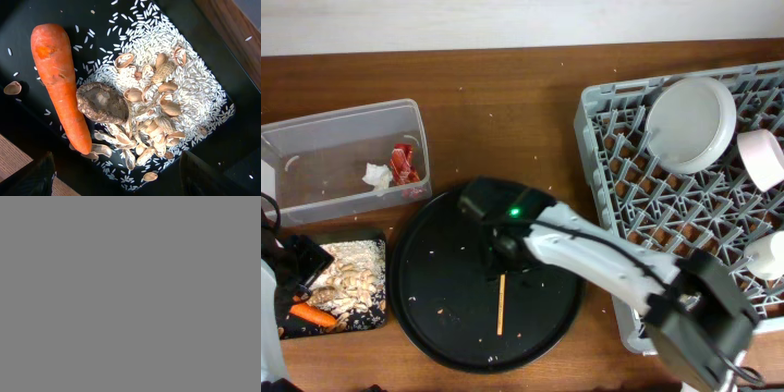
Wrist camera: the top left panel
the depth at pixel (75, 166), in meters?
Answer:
0.191
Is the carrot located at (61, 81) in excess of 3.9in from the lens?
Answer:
Yes
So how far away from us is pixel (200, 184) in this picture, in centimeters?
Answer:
7.6
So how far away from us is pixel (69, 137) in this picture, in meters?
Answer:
0.175
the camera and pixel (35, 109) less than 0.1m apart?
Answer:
No
